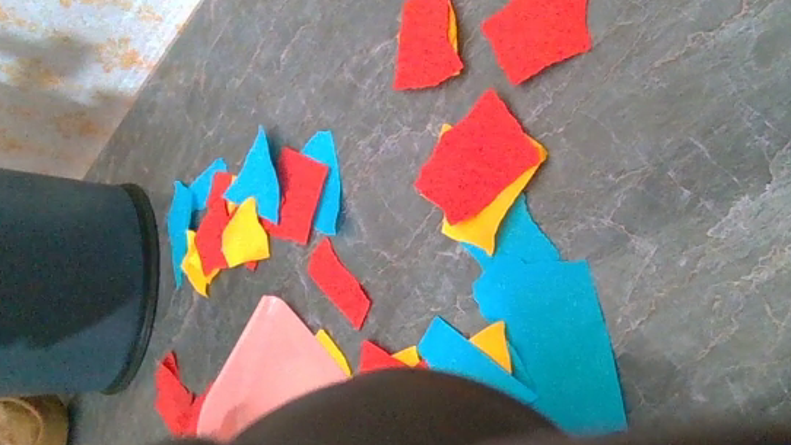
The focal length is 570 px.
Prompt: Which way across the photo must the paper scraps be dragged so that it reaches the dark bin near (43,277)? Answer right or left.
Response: left

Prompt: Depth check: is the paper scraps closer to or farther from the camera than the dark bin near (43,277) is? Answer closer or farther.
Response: closer

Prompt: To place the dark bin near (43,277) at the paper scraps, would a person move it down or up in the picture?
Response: up

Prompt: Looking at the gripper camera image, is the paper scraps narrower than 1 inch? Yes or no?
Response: no

